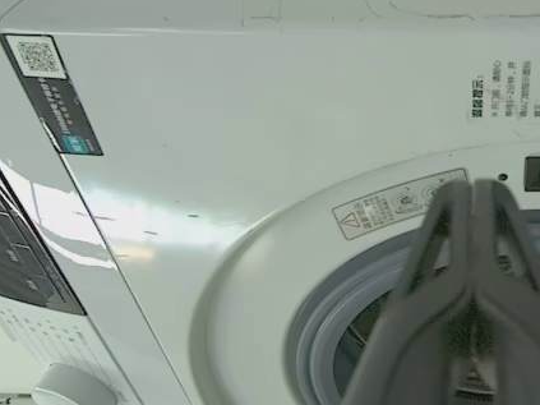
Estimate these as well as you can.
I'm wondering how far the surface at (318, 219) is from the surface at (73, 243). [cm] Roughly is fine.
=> 14 cm
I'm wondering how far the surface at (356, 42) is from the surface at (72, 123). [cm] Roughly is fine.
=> 15 cm
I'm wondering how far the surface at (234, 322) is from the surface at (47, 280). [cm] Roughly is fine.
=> 11 cm
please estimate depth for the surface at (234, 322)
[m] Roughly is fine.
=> 0.44 m
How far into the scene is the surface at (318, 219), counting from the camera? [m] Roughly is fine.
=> 0.36 m
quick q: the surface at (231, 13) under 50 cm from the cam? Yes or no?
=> yes
